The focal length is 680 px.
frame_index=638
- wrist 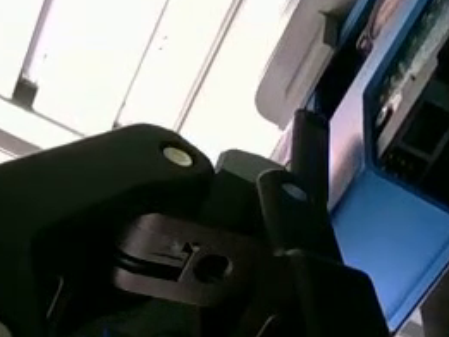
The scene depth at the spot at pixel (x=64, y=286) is 95 mm.
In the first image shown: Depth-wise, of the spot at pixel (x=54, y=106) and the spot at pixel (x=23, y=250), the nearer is the spot at pixel (x=23, y=250).
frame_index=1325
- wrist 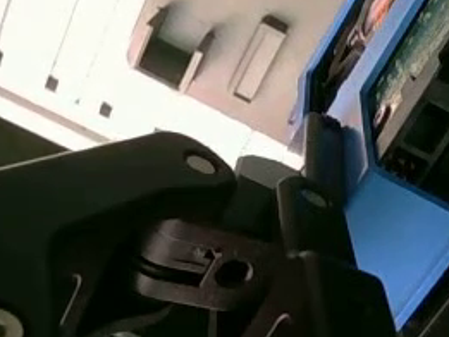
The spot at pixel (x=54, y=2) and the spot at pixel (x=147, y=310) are 405 mm apart.
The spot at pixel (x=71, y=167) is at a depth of 103 mm.
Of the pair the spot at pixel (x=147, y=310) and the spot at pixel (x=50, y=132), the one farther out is the spot at pixel (x=50, y=132).
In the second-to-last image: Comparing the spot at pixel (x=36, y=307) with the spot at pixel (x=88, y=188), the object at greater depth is the spot at pixel (x=88, y=188).
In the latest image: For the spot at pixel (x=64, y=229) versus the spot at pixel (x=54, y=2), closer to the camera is the spot at pixel (x=64, y=229).
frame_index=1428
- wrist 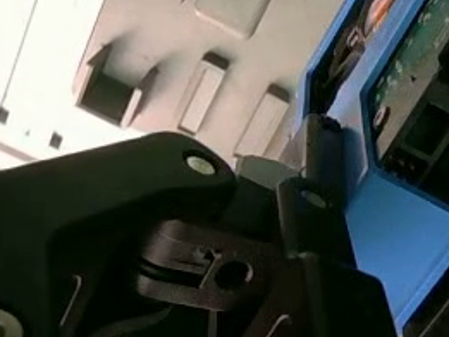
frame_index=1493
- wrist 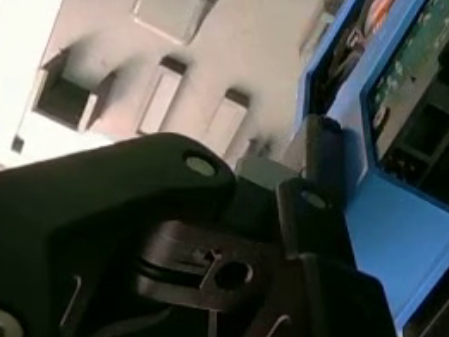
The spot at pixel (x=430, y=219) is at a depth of 126 mm.
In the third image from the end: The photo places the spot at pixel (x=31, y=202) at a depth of 93 mm.
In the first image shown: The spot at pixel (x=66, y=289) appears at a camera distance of 96 mm.
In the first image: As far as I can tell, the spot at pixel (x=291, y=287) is 88 mm from the camera.
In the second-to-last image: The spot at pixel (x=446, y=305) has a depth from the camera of 130 mm.
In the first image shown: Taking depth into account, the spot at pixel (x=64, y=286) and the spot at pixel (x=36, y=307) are 23 mm apart.
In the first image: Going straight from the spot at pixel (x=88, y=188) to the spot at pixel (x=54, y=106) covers 203 mm.
